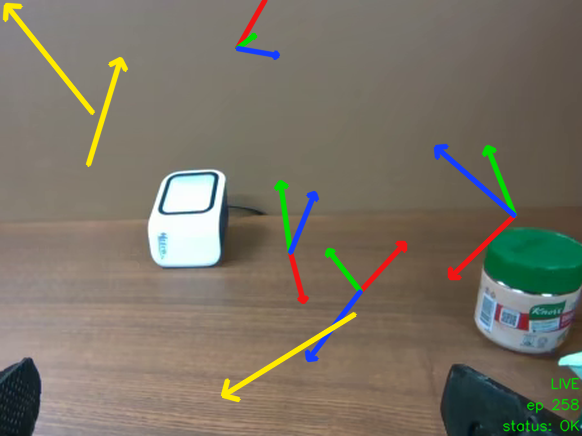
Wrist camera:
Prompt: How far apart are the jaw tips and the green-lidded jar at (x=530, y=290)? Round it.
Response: 0.30 m

